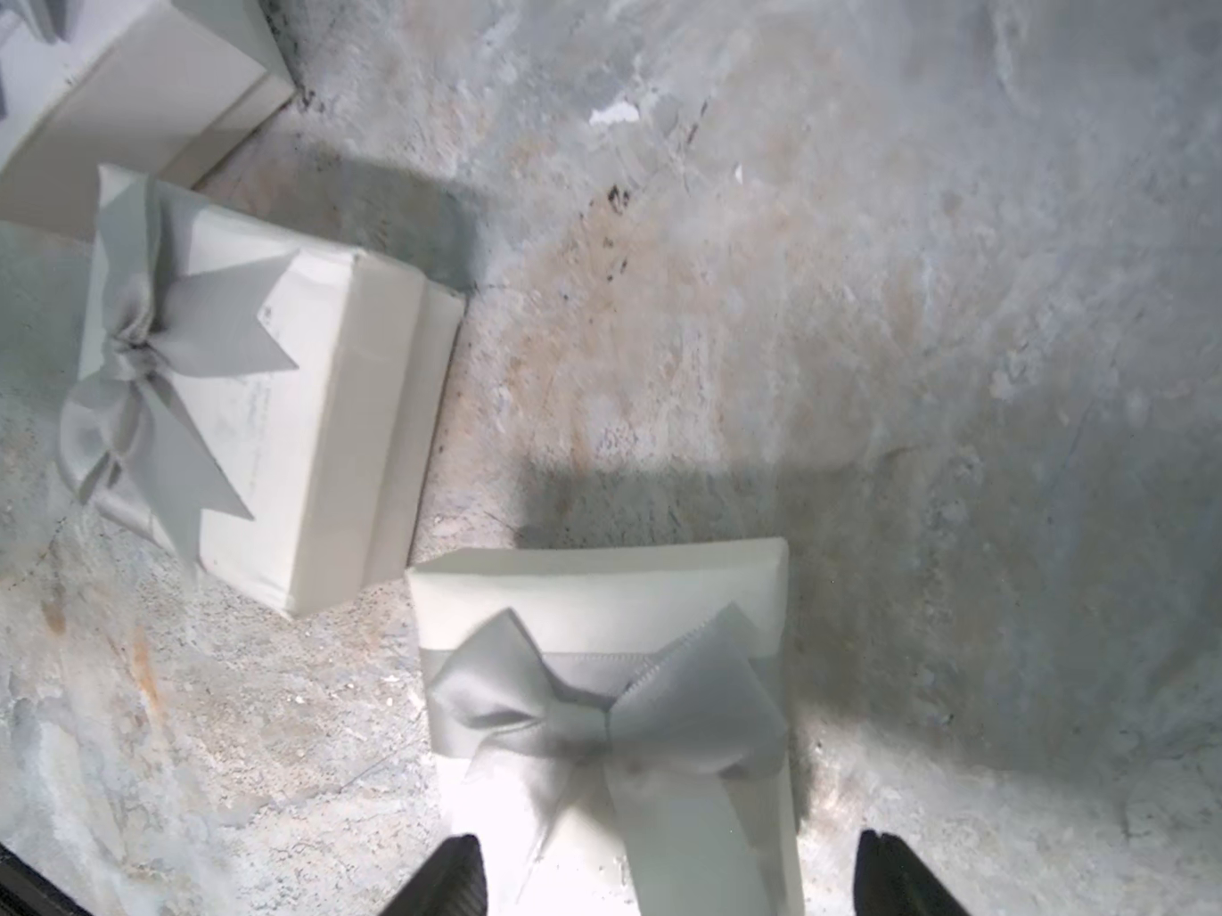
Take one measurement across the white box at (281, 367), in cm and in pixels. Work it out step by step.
Physical size: about 7.0 cm
Opposite edges: (233, 586), (311, 238)
Size in the image = sqrt((311 - 233)^2 + (586 - 238)^2) = 357 px
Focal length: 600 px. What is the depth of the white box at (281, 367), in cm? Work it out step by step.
Depth = focal length * physical size / size in the image = 600 * 7.0 / 357 = 11.8 cm
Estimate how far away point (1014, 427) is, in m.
0.122
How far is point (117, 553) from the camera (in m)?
0.192
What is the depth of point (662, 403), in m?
0.140
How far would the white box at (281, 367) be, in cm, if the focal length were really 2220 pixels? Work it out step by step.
Depth = focal length * physical size / size in the image = 2220 * 7.0 / 357 = 43.5 cm
